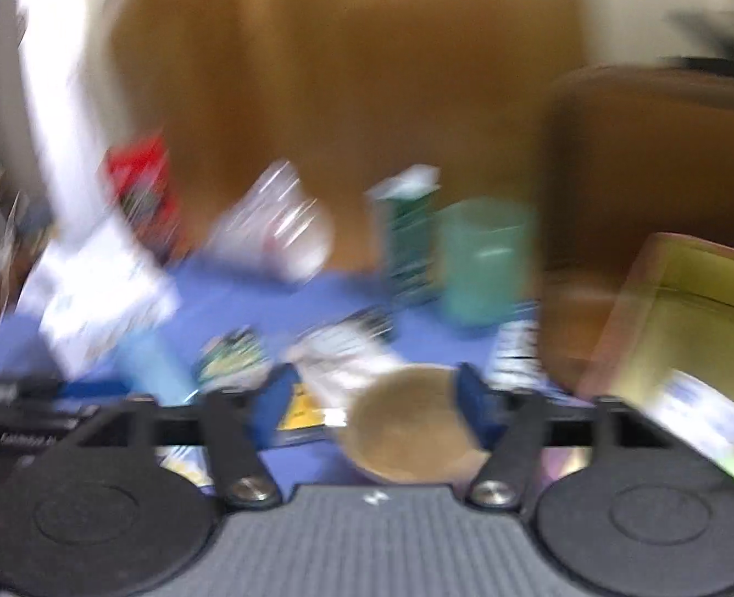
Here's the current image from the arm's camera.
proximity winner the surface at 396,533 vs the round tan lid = the surface at 396,533
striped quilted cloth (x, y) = striped quilted cloth not visible
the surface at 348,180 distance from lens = 0.48 metres
